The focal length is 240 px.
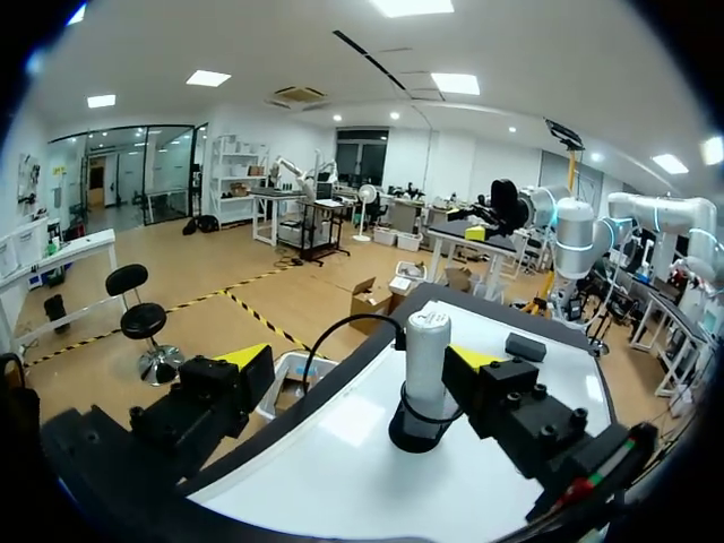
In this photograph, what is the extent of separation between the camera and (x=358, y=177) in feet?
19.074

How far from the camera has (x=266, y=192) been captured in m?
3.342

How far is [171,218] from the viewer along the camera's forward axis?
13.879 feet

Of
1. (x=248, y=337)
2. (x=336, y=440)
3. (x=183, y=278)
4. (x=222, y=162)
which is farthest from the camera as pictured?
(x=222, y=162)

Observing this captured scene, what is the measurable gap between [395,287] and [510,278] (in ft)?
7.509

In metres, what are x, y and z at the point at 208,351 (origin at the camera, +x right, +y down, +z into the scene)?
(-1.005, 0.579, 1.271)

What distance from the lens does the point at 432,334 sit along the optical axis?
0.219 m

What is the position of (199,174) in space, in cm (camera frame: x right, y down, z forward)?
(-363.9, -200.0, 423.6)

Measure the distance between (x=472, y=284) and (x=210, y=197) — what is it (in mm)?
4840

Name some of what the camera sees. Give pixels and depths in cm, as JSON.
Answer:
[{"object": "probe", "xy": [429, 352], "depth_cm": 22.3}]

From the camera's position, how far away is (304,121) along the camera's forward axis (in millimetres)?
4947

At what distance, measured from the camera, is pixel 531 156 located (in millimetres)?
3669

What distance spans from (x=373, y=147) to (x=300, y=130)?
1845mm

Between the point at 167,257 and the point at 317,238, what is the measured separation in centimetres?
219.9

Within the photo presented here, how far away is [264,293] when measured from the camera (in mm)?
2096

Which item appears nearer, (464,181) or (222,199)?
(222,199)

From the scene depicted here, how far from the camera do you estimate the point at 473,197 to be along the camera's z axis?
4512mm

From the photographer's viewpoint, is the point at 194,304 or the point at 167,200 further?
the point at 167,200
